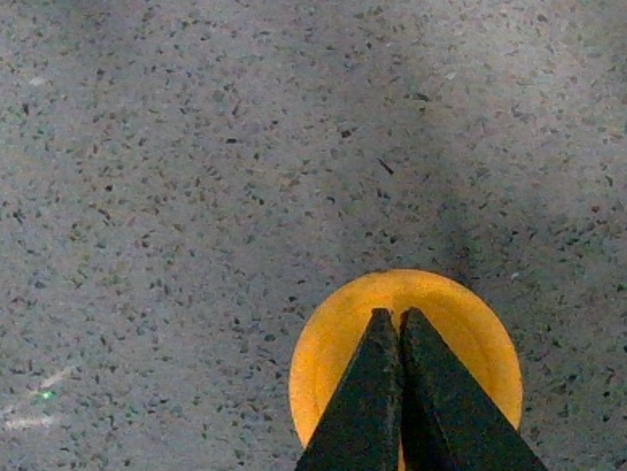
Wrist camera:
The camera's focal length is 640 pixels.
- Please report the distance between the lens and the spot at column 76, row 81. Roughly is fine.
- The depth of the spot at column 76, row 81 is 9 inches.
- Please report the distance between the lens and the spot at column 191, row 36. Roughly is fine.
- The depth of the spot at column 191, row 36 is 9 inches.
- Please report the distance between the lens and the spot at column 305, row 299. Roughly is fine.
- The depth of the spot at column 305, row 299 is 7 inches.
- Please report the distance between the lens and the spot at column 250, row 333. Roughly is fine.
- The depth of the spot at column 250, row 333 is 7 inches.
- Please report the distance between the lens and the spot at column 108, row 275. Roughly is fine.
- The depth of the spot at column 108, row 275 is 8 inches.
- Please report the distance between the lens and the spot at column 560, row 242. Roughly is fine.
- The depth of the spot at column 560, row 242 is 7 inches.
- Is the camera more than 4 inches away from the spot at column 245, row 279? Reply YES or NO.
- YES
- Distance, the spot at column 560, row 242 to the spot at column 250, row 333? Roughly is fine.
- Measured in 3D, the distance from the spot at column 560, row 242 to the spot at column 250, row 333 is 4 inches.
